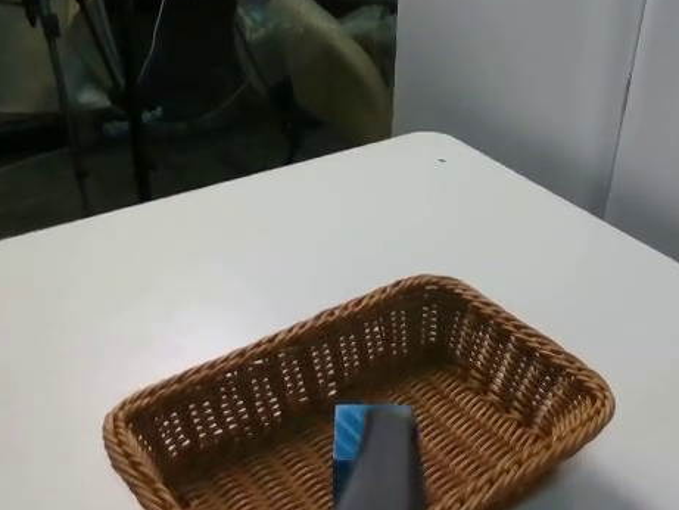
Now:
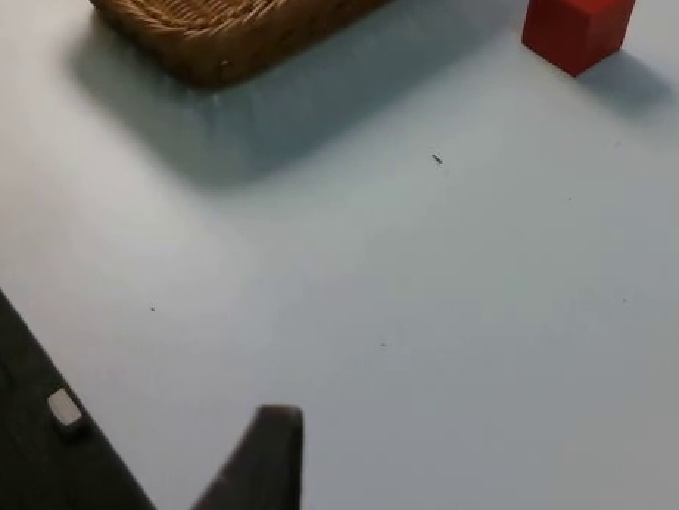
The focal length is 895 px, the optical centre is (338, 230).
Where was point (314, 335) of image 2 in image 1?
out of view
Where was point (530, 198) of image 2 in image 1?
out of view
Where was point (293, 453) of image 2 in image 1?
on the gripper
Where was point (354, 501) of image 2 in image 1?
out of view
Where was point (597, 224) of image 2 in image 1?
out of view
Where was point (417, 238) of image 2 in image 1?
out of view
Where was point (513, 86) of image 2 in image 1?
out of view
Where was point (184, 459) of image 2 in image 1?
out of view
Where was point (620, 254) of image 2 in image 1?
out of view
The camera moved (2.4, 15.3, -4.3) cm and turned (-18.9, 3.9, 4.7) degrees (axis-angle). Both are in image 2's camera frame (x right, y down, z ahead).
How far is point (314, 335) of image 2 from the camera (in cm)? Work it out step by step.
In image 1: out of view, so can't triangulate
Depth by eye ≈ 46.2 cm
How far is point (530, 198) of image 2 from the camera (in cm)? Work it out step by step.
In image 1: out of view, so can't triangulate
Depth by eye ≈ 52.8 cm
